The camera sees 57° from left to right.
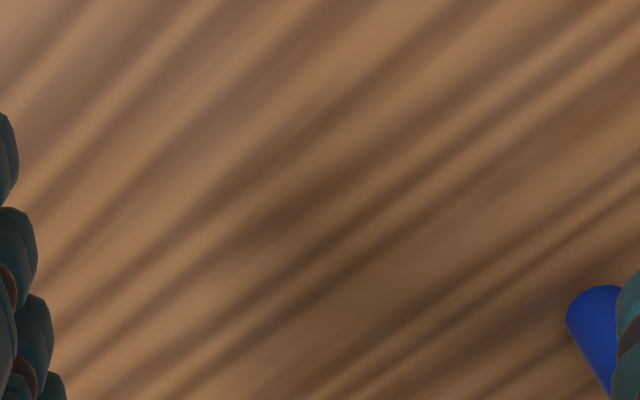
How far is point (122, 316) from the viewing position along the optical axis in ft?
0.891

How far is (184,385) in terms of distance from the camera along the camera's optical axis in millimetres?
286

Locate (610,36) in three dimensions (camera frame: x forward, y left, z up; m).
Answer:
(0.218, -0.107, 0.060)

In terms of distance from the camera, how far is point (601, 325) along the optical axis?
24.0 centimetres

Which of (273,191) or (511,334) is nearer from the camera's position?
(273,191)

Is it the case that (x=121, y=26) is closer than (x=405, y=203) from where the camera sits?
Yes

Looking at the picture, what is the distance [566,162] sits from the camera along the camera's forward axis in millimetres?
238

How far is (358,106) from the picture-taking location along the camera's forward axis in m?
0.230

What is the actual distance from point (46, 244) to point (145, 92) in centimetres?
8.4

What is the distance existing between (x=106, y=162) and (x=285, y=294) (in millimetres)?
95

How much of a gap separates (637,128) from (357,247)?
0.120 metres

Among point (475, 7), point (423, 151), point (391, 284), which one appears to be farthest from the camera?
point (391, 284)

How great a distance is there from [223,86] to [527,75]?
0.379 ft

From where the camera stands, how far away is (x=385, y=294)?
26.4 cm

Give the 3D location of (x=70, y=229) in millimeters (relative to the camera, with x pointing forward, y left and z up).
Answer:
(254, 107, -13)

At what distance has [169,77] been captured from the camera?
0.228 meters

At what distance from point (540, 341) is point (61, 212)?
0.720 ft

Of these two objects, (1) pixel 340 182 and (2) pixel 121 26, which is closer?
(2) pixel 121 26

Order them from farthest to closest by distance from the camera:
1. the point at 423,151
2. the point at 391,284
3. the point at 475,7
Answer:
the point at 391,284 > the point at 423,151 > the point at 475,7

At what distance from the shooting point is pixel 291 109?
9.12 inches

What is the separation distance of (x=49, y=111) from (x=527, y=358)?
0.234 m

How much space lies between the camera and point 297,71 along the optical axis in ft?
0.740

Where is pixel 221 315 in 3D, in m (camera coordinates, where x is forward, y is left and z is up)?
(0.270, 0.045, -0.053)
